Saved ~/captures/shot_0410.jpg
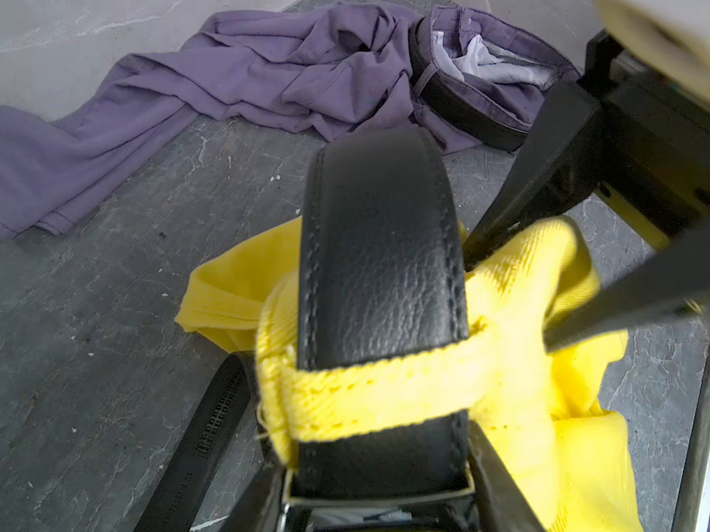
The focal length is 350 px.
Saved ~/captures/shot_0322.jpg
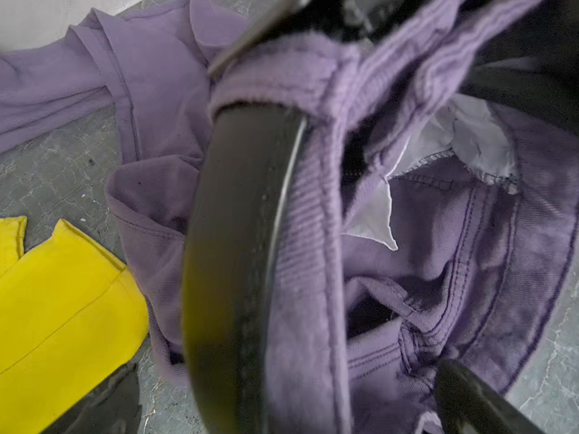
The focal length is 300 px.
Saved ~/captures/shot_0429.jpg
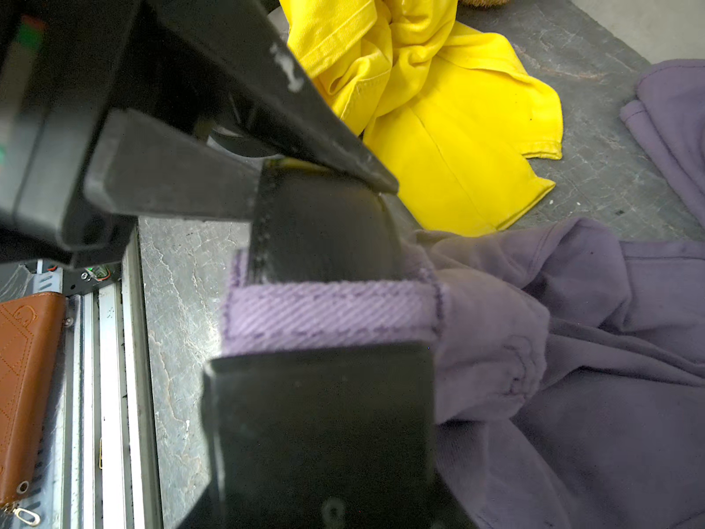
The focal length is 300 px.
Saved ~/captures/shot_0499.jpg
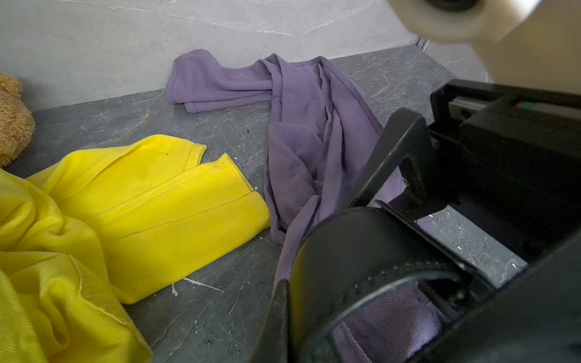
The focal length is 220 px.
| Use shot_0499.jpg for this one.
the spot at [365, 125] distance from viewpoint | 42.2cm |
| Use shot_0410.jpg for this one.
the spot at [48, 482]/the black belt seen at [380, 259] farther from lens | the spot at [48, 482] |
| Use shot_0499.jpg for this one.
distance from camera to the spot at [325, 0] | 48.6cm |
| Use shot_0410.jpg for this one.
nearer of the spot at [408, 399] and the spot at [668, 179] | the spot at [408, 399] |
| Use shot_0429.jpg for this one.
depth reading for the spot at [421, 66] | 39.0cm |
